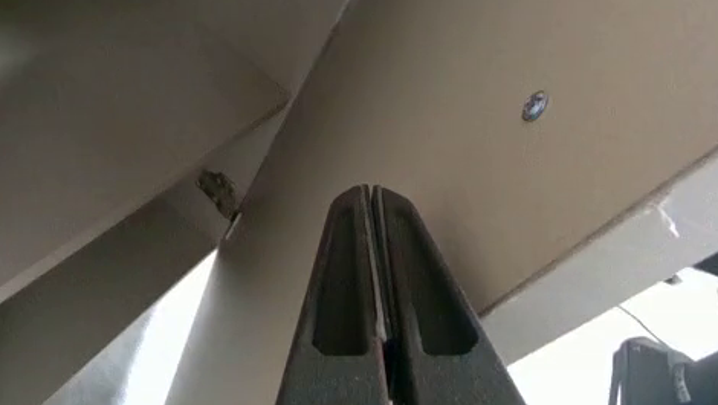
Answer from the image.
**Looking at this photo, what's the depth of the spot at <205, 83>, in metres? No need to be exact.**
0.46 metres.

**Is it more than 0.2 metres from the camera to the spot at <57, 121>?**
Yes.

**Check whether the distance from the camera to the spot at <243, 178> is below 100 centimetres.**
Yes.

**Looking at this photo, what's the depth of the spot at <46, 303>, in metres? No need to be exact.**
0.51 metres.

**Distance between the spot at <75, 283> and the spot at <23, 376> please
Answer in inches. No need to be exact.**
4 inches.

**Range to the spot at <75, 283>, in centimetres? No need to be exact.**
54 centimetres.

